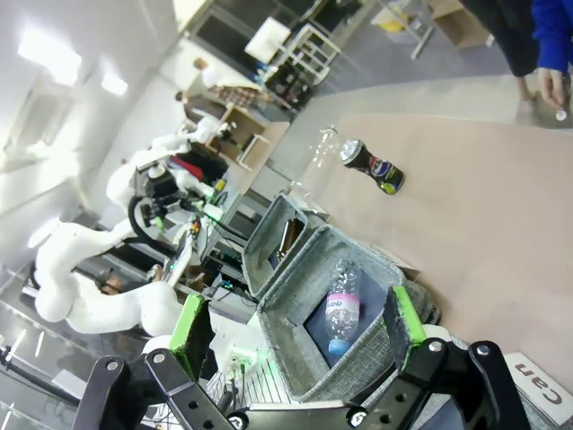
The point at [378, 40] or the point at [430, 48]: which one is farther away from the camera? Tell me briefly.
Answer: the point at [378, 40]
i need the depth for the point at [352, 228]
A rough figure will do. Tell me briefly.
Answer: The depth is 69 cm.
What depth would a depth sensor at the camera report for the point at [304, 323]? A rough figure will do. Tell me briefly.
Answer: About 63 cm.
